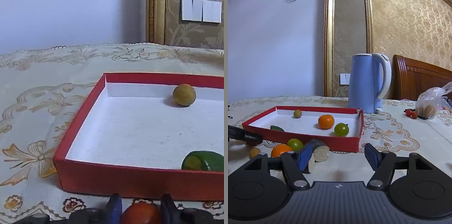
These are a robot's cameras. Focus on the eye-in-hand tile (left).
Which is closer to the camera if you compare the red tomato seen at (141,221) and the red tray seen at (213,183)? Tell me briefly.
The red tomato is nearer the lens.
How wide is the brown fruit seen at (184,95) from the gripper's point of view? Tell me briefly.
0.030 meters
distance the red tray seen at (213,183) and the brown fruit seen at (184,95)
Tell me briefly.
Approximately 0.154 meters.
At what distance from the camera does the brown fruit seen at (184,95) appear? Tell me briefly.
0.289 meters.
